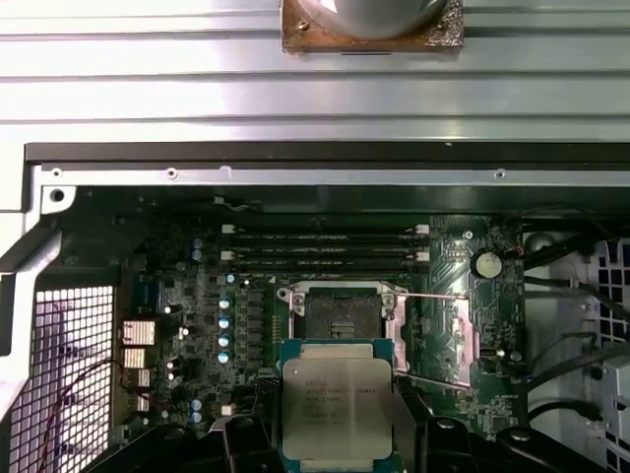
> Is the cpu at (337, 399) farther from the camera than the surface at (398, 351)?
no
